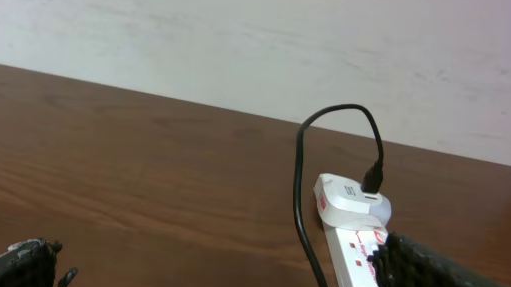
Input: Width of the white adapter seen at [354, 210] please. Roughly is fine.
Output: I'd estimate 5cm.
